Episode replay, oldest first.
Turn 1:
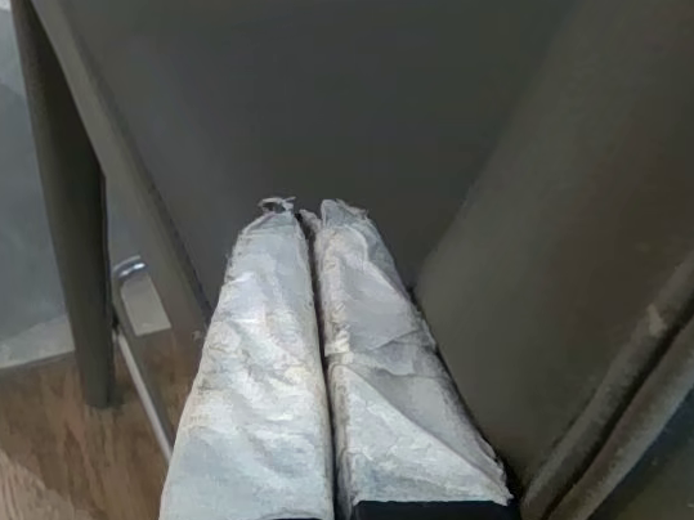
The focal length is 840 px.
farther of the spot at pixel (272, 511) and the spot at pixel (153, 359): spot at pixel (153, 359)
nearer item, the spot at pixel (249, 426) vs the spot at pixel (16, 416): spot at pixel (249, 426)
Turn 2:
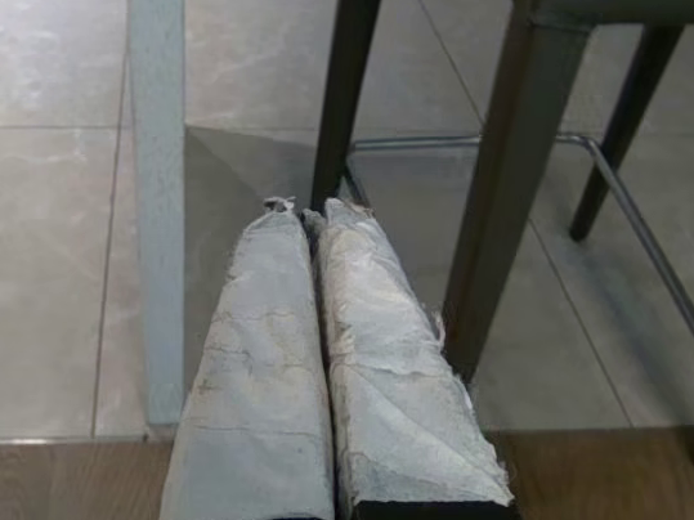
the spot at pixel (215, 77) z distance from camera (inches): 58
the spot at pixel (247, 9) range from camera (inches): 66
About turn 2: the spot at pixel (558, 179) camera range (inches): 54
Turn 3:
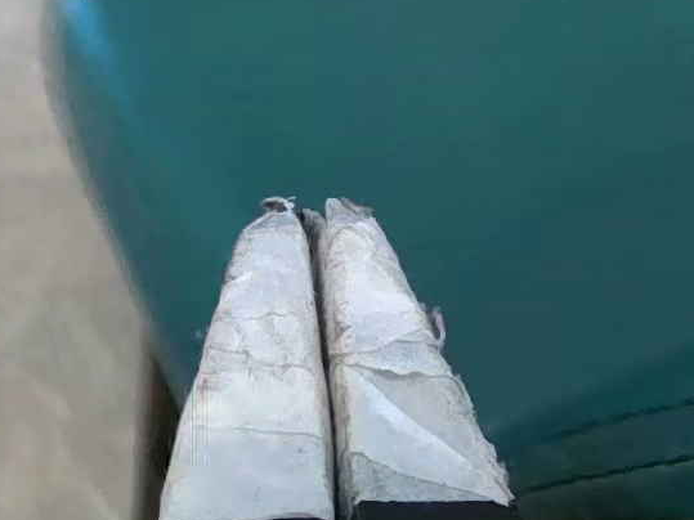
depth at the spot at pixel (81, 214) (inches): 43
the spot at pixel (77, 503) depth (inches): 32
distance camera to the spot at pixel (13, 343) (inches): 37
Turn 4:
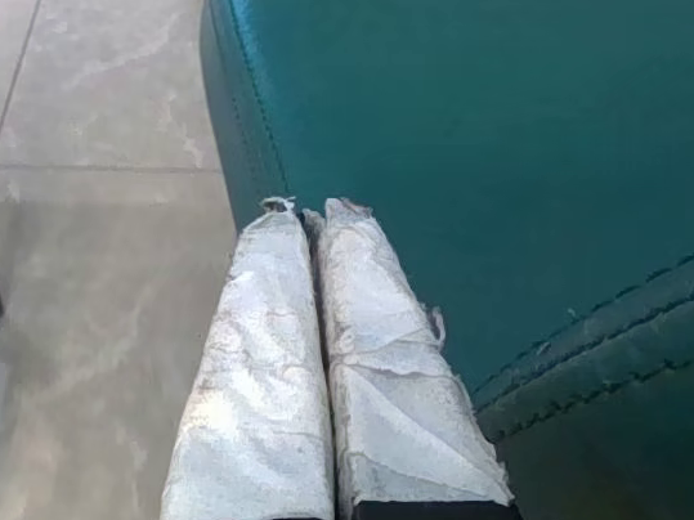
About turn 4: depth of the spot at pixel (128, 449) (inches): 34
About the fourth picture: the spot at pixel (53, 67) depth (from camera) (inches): 51
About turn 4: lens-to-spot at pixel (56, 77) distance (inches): 50
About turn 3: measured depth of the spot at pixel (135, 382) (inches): 37
